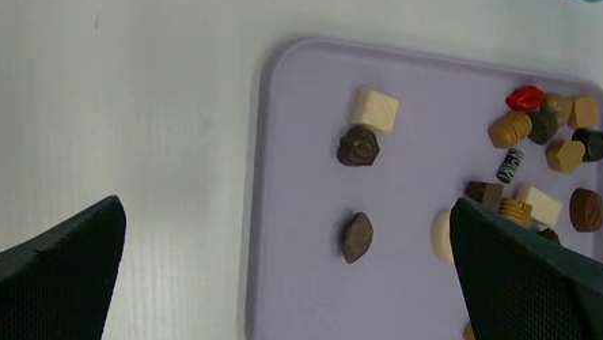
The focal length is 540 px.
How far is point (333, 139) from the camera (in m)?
0.35
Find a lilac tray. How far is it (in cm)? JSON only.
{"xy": [329, 321], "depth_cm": 35.0}
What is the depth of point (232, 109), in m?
0.33
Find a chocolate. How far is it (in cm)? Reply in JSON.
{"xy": [359, 146], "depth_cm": 34.1}
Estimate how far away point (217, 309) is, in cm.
32.3
